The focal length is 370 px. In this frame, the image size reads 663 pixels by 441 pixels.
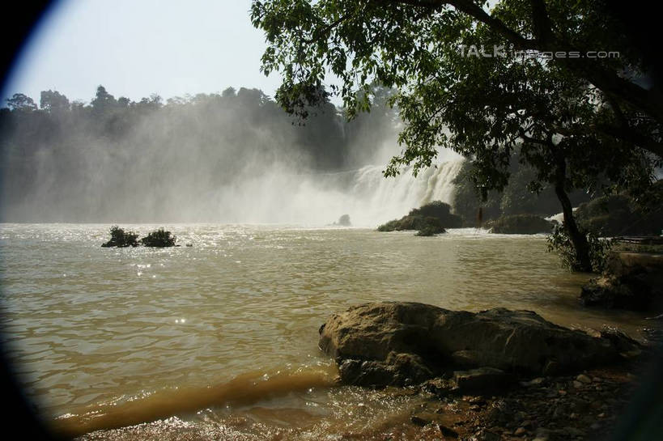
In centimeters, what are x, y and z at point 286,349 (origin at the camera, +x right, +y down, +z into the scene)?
(-62, 180, 520)

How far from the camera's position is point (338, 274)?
37.2 feet

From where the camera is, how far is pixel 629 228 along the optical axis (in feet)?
79.3

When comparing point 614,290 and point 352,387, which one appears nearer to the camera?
point 352,387

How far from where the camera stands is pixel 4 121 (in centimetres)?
7888

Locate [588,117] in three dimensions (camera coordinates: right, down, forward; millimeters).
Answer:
(6346, -2534, 9211)

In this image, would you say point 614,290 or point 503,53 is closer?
point 614,290

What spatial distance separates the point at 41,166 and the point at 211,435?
92933mm

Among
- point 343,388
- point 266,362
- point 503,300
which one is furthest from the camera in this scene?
point 503,300

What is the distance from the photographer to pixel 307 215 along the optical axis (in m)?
57.7

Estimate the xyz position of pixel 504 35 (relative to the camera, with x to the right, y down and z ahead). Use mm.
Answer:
(2494, -2669, 5379)

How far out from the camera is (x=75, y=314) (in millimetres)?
7020

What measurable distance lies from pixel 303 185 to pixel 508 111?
5422 centimetres

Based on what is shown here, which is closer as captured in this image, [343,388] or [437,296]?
[343,388]

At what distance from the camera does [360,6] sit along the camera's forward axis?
6680mm

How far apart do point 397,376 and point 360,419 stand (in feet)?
2.65

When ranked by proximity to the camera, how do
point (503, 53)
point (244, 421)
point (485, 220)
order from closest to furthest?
point (244, 421) < point (503, 53) < point (485, 220)

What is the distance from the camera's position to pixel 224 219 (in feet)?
220

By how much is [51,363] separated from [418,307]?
477 centimetres

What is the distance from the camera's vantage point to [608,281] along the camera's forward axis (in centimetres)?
762

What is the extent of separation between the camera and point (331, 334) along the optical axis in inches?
203

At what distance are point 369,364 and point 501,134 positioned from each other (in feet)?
18.5

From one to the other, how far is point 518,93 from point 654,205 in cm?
519
